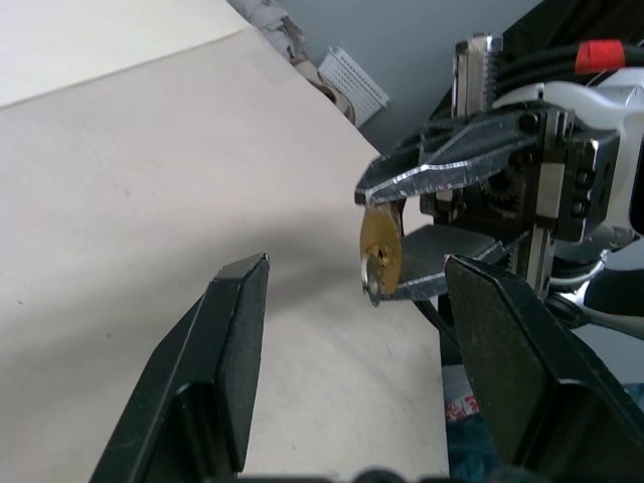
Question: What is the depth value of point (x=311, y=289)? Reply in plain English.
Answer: The camera sees point (x=311, y=289) at a depth of 0.315 metres.

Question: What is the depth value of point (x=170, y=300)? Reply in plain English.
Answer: The camera sees point (x=170, y=300) at a depth of 0.222 metres.

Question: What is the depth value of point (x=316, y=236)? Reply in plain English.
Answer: The camera sees point (x=316, y=236) at a depth of 0.366 metres.

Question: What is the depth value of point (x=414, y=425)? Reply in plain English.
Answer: The camera sees point (x=414, y=425) at a depth of 0.301 metres.

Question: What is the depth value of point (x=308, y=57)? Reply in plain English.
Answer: The camera sees point (x=308, y=57) at a depth of 1.105 metres.

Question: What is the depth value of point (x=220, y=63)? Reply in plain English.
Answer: The camera sees point (x=220, y=63) at a depth of 0.439 metres.

